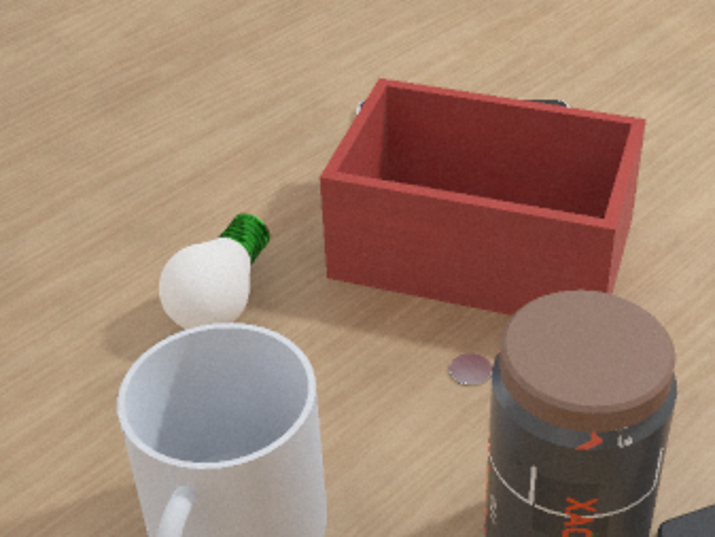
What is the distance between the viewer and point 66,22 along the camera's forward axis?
973 millimetres

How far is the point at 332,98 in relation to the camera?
875 millimetres

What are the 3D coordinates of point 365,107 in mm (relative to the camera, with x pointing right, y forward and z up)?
(5, 728, 98)

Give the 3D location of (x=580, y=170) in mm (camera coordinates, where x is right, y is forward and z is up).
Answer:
(137, 738, 60)

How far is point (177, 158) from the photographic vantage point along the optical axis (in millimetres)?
826

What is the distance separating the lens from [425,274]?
69.8cm

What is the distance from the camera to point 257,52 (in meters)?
0.928

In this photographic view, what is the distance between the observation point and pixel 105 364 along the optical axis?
2.228ft

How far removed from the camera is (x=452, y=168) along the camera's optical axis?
77.0 centimetres

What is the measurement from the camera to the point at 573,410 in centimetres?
46.7
